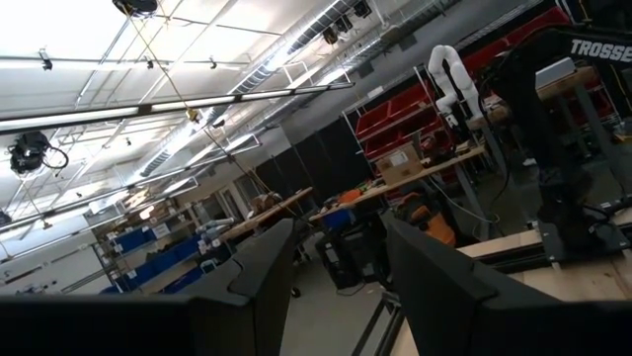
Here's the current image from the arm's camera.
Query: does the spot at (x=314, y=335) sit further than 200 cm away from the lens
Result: Yes.
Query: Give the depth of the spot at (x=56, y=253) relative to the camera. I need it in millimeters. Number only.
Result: 4523
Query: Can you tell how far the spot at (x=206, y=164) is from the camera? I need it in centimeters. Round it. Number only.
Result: 562
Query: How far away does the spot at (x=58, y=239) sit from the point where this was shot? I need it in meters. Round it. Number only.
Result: 4.60
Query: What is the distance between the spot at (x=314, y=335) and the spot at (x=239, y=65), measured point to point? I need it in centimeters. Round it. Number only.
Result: 360
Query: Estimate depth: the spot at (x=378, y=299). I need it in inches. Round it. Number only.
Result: 108
